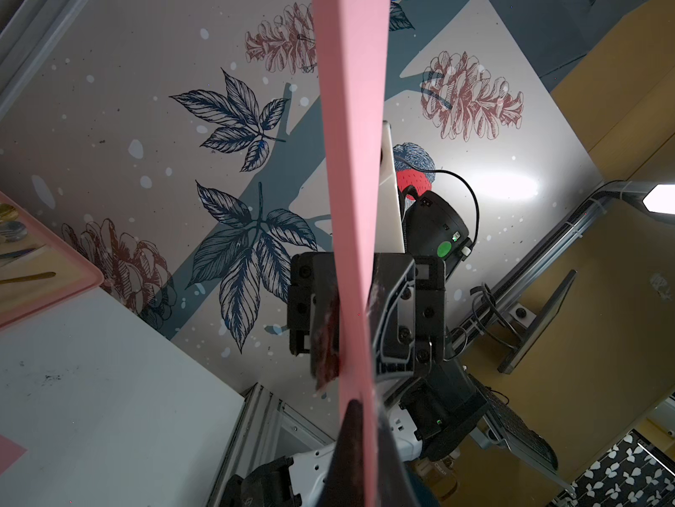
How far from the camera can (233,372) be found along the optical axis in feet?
2.388

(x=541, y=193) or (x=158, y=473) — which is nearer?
(x=158, y=473)

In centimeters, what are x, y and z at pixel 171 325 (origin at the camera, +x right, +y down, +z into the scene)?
(-37.9, 15.6, 69.6)

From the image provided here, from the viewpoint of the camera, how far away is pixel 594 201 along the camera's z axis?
23.85 inches

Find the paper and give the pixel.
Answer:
[353, 175]

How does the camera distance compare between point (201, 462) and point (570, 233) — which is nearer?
point (201, 462)

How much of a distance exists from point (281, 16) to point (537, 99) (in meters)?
0.558

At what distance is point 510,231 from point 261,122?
0.609 meters

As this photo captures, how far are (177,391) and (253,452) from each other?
0.602ft

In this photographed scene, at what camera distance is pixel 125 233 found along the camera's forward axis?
645 millimetres

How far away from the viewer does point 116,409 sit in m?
0.471

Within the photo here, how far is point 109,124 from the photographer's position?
1.951 ft

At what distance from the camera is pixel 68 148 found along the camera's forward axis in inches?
23.85

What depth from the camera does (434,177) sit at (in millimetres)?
623

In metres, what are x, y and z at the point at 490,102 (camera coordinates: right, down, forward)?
(0.333, -0.307, 0.585)

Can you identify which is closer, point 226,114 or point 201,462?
point 201,462

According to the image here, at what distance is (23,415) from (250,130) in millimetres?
517

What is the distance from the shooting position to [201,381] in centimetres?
61.9
